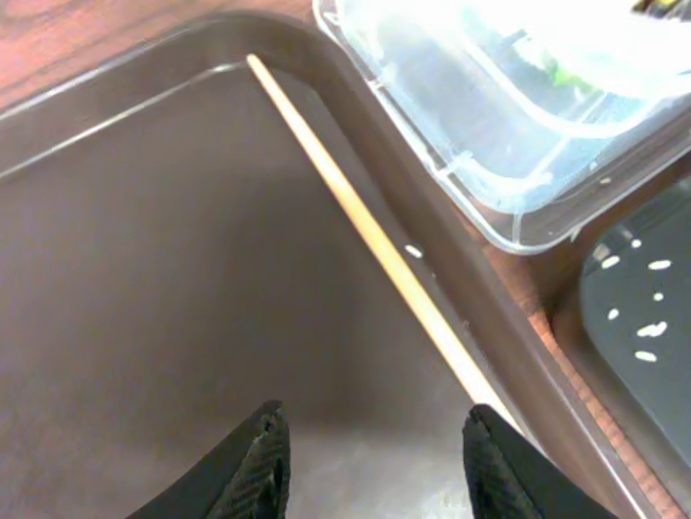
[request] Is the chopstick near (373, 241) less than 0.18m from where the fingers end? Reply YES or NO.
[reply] YES
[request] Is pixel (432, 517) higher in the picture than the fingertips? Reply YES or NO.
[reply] NO
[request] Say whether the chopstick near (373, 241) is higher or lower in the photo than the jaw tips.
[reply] higher
